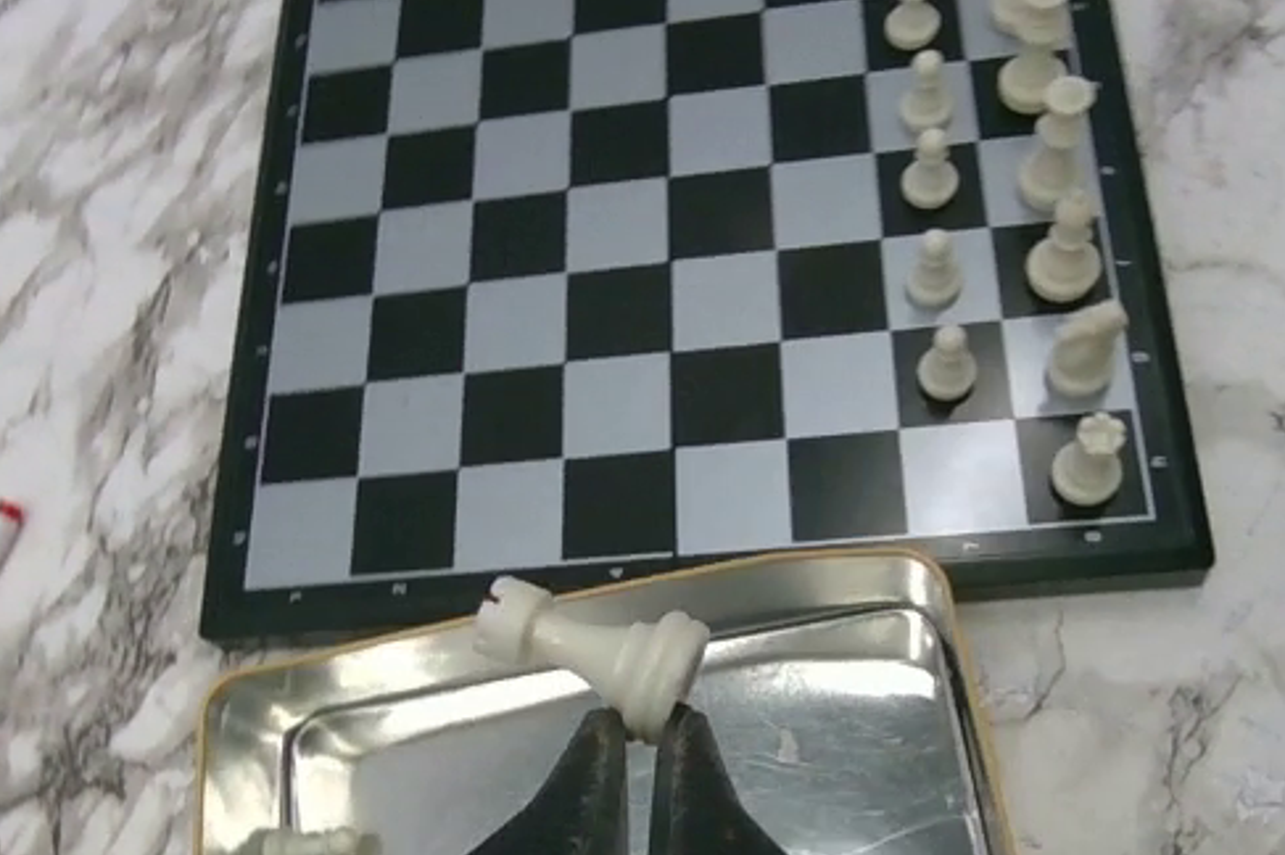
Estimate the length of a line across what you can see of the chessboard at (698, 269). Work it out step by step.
Real span ≈ 28.0 cm
Edge pixels: (244, 297), (1153, 241)
Span in pixels = sqrt((1153 - 244)^2 + (297 - 241)^2) = 911 px
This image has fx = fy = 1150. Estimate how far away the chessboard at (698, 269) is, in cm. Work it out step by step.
Distance from the camera = focal length * real span / span in pixels = 1150 * 28.0 / 911 = 35.3 cm
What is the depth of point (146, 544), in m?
0.36
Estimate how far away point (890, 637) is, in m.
0.31
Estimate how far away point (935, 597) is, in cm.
27.3
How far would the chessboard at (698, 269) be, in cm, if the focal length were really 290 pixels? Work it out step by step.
Distance from the camera = focal length * real span / span in pixels = 290 * 28.0 / 911 = 8.9 cm
